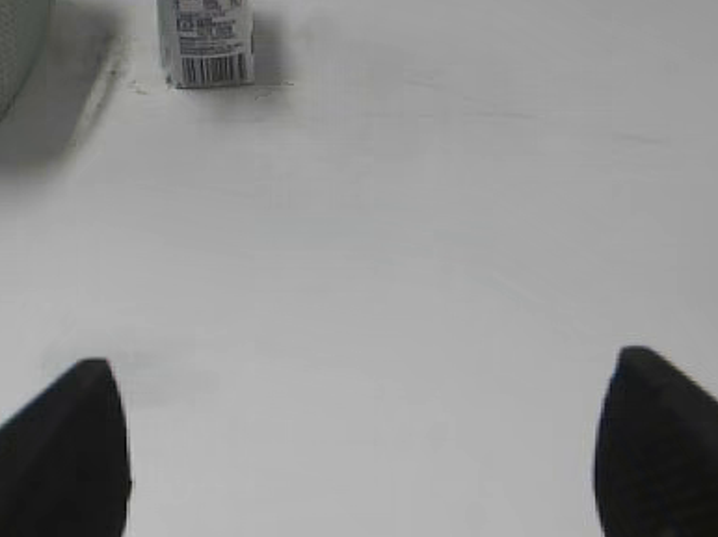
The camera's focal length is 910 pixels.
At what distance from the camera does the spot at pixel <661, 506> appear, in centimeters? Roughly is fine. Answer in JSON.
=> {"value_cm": 10}
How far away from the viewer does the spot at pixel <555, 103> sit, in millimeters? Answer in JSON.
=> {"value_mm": 468}
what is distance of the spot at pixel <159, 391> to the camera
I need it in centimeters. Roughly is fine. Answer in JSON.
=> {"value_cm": 36}
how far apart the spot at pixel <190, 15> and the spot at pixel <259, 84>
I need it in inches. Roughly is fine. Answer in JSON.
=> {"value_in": 2}
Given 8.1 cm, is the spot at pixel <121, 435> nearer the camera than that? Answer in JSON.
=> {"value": false}
